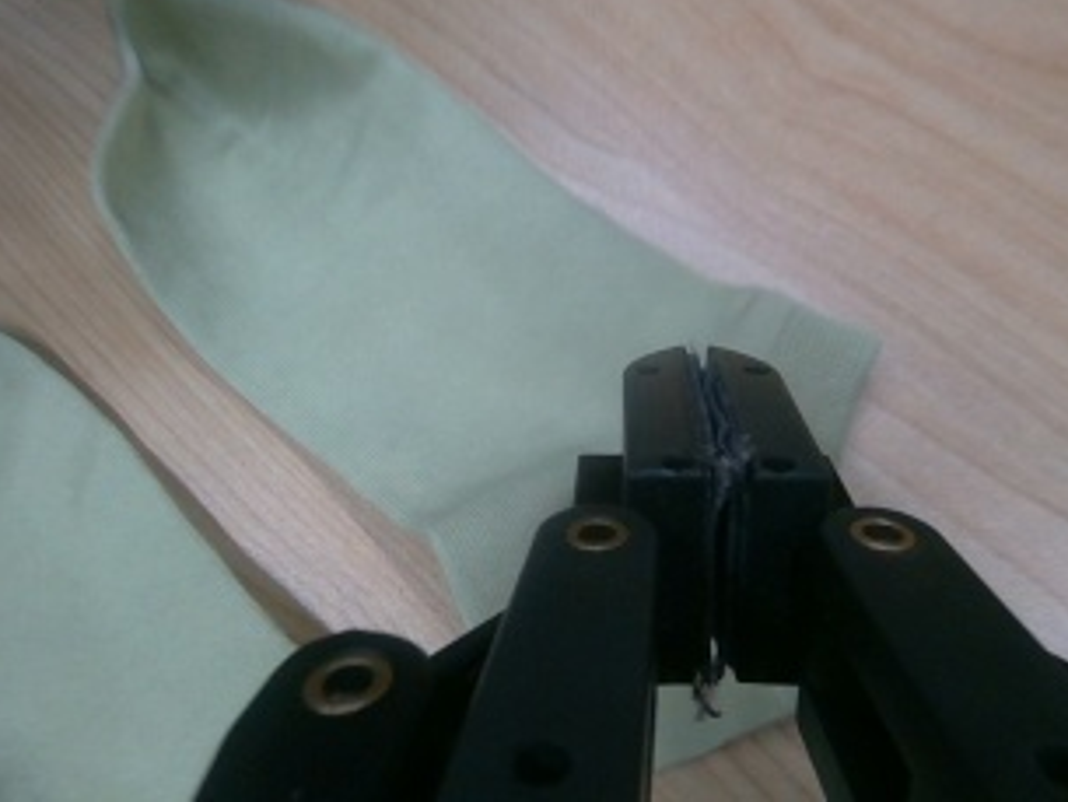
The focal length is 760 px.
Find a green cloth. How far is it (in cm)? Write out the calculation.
Position in the image: (414, 302)
Edges: (330, 463), (516, 154)
Size in pixels = sqrt((516 - 330)^2 + (463 - 154)^2) = 361 px
True size: about 8.0 cm
Distance = focal length * true size / size in pixels = 760 * 8.0 / 361 = 16.8 cm
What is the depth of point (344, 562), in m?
0.140
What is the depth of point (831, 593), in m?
0.069
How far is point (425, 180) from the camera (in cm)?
17.1
